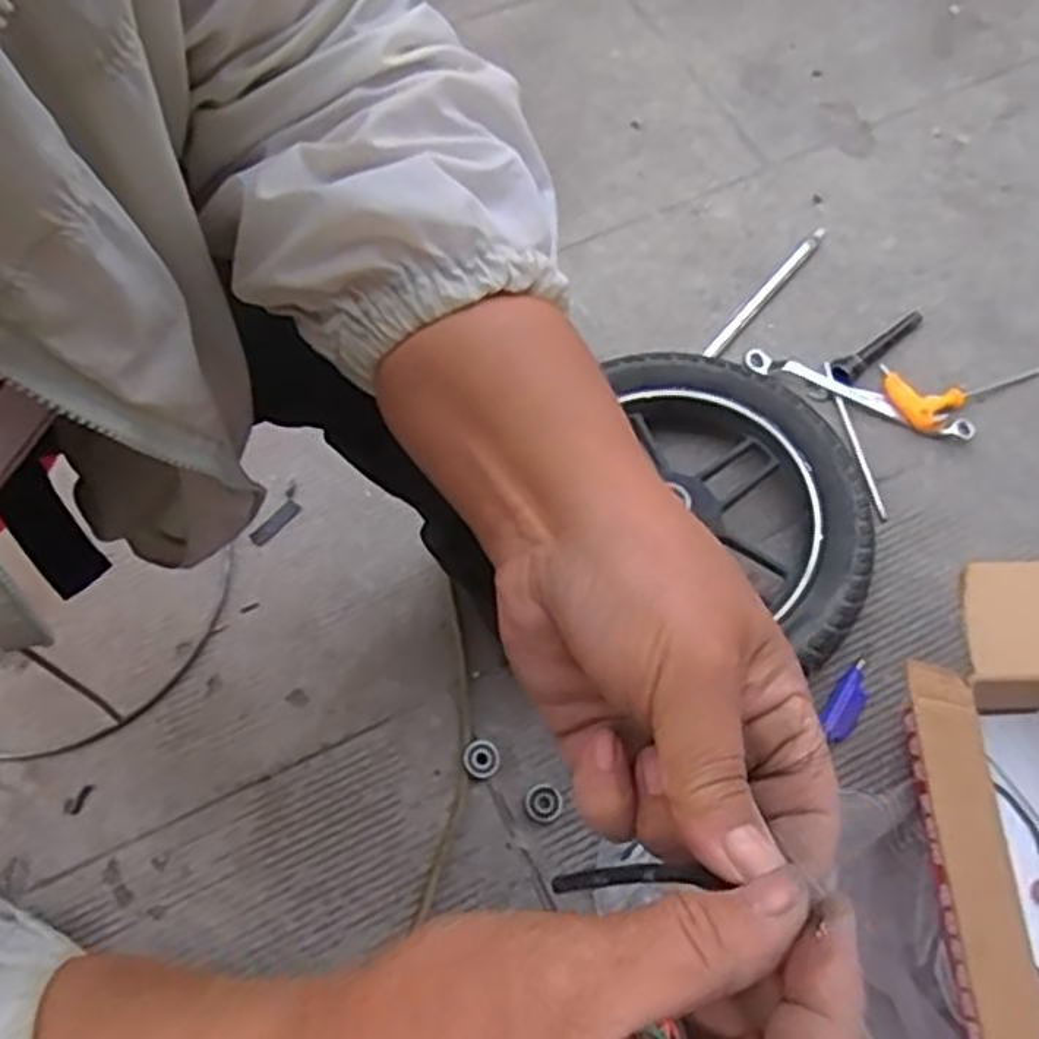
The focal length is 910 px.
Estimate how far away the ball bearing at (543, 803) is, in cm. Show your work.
Opposite edges: (543, 783), (543, 824)
True size ≈ 3.5 cm
Apparent size = 824 - 783 = 41 px
Depth = focal length · true size / apparent size = 910 · 3.5 / 41 = 77.7 cm
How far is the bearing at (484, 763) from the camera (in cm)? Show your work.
Opposite edges: (481, 739), (481, 781)
True size ≈ 3.6 cm
Apparent size = 781 - 739 = 42 px
Depth = focal length · true size / apparent size = 910 · 3.6 / 42 = 78.0 cm
